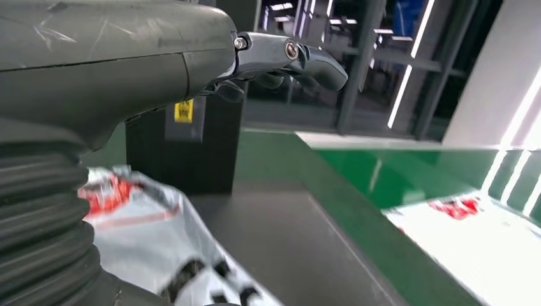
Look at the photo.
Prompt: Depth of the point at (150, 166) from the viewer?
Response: Approx. 37.4 cm

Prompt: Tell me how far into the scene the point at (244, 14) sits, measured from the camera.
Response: Approx. 33.0 cm

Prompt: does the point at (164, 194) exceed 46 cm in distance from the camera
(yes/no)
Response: No

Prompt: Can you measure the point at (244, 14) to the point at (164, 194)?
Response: Approx. 24.3 cm

